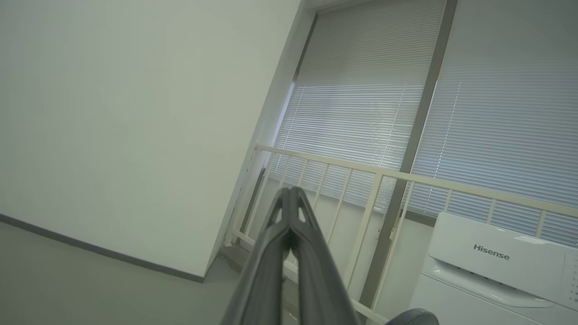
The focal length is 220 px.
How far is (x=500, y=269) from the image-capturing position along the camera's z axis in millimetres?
381

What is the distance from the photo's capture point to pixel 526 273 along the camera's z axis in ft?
1.179
